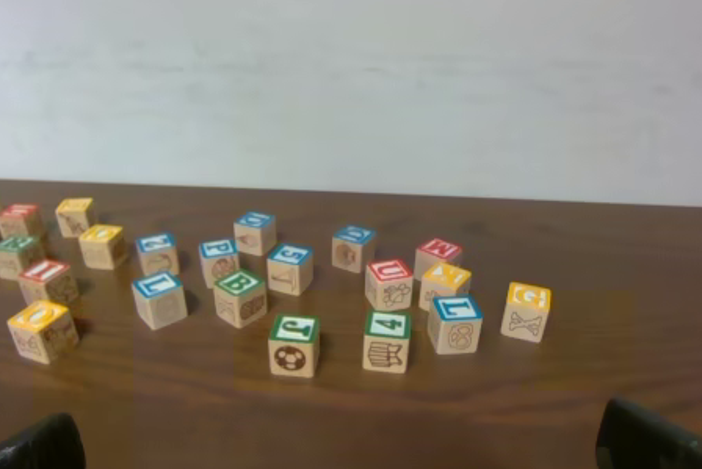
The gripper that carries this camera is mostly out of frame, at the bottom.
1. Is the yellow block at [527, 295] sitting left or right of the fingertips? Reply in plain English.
To center on the yellow block at [527, 295], the arm must translate right.
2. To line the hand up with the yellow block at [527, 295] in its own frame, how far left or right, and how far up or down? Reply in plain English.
The in-plane displacement from the gripper axis to the yellow block at [527, 295] amounts to 14.7 cm to the right and 10.5 cm down.
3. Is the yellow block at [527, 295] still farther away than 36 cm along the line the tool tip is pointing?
no
